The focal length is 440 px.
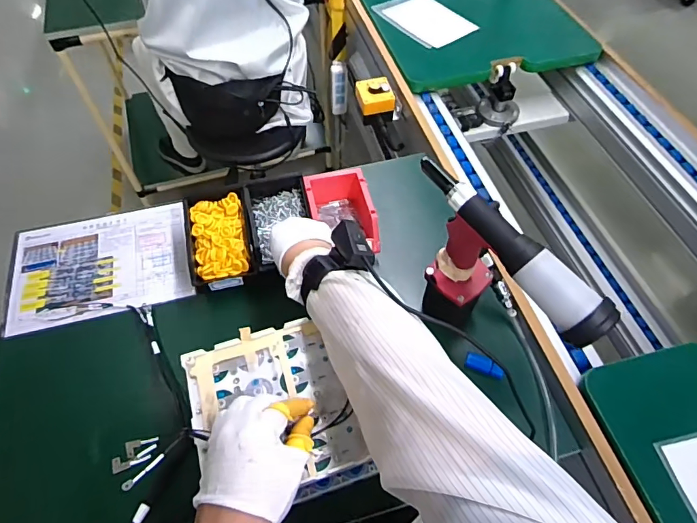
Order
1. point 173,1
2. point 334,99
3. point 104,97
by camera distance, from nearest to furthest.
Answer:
point 173,1 < point 334,99 < point 104,97

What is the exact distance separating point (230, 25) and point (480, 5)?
0.791 metres

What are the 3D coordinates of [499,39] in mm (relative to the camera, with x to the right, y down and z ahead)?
(434, -641, 1277)

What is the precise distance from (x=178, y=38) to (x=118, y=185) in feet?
3.792

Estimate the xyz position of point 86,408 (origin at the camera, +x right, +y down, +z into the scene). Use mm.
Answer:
(-371, 207, 617)

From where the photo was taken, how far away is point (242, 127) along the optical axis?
1.139m

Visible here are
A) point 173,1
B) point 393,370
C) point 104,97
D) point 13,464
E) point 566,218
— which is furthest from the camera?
point 104,97

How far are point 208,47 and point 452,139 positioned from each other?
566 millimetres

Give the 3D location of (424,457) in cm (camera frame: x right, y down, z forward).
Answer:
(5.7, 14.9, 33.6)

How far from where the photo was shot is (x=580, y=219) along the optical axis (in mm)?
1269

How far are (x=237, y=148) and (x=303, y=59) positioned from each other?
295mm

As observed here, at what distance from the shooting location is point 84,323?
2.224ft

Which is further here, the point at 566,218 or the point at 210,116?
the point at 566,218

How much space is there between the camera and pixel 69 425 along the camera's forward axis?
60.2 centimetres

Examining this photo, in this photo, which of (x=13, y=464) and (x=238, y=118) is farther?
(x=238, y=118)

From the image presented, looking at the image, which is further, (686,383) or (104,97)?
(104,97)

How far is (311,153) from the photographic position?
182.9 cm

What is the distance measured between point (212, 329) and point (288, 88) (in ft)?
2.334

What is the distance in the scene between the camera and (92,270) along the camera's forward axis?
0.755 m

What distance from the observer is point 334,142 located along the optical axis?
5.626 ft

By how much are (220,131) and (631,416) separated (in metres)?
1.059

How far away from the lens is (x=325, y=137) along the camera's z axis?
177.0 cm

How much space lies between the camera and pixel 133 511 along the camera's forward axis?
1.783ft
